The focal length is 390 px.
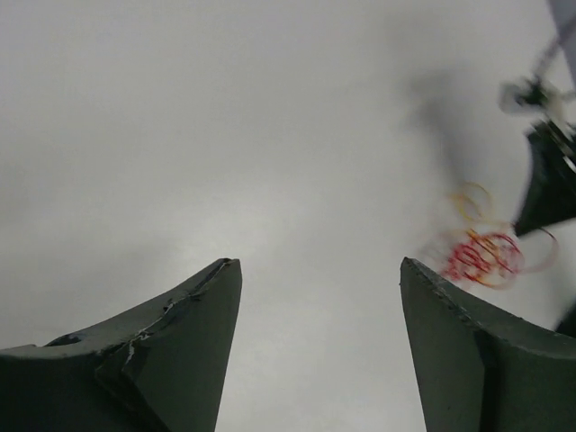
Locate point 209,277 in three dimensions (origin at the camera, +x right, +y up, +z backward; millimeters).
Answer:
(-23, -19, -121)

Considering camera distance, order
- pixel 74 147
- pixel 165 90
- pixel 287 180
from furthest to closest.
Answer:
pixel 287 180, pixel 165 90, pixel 74 147

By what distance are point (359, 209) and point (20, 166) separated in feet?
0.961

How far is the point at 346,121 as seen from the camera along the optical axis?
1.363 feet

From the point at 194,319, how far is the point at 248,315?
25.9 cm

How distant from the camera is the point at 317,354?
37.7cm

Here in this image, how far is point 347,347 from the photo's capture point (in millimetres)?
394

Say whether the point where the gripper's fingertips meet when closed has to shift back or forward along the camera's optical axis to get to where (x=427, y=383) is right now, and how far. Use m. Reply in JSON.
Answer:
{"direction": "back", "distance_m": 0.040}

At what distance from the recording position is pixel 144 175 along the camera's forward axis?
321 mm

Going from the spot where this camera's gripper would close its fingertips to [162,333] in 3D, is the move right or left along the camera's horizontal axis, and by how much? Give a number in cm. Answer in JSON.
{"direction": "left", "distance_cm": 3.8}

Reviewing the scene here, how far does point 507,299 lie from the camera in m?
0.517

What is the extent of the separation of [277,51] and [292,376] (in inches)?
12.26

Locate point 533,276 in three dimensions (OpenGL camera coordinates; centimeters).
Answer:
(36.7, -9.1, -55.0)

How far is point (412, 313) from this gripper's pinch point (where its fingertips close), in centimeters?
3.9

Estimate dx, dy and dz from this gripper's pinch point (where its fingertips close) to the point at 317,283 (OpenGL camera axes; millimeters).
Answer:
(17, -47, -235)

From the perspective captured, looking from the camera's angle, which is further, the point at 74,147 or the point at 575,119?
the point at 575,119

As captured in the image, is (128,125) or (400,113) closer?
(128,125)

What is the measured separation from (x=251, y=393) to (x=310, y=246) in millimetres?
143

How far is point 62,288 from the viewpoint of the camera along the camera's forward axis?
0.291m

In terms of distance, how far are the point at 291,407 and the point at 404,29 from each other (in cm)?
44.3

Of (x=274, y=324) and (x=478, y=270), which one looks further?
(x=478, y=270)

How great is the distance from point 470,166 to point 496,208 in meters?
0.076

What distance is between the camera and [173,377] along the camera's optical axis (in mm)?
87

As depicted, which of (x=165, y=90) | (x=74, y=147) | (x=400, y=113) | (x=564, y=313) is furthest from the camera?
(x=564, y=313)

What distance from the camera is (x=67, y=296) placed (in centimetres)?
29.2

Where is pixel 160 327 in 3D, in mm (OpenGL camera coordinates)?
(-27, -23, -84)

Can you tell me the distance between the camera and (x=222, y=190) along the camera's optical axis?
0.349 m
